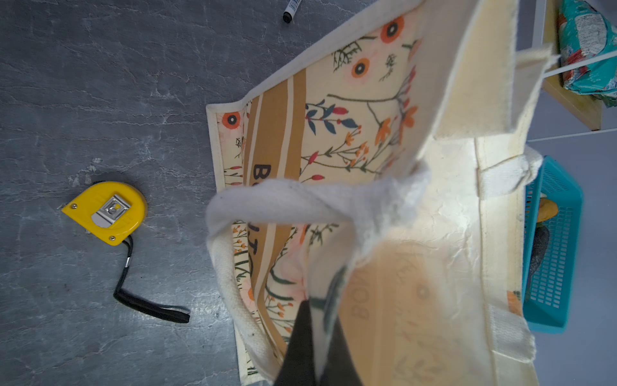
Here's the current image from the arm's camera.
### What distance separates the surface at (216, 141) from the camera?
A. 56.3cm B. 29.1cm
B.

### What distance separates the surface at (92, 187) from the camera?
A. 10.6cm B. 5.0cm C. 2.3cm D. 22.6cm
D.

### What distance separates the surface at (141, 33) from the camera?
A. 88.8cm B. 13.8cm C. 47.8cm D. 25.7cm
D.

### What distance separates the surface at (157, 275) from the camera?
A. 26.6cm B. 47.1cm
A.

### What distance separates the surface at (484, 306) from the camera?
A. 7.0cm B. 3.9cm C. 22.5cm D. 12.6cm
C.

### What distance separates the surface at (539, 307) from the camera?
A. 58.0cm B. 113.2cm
A.

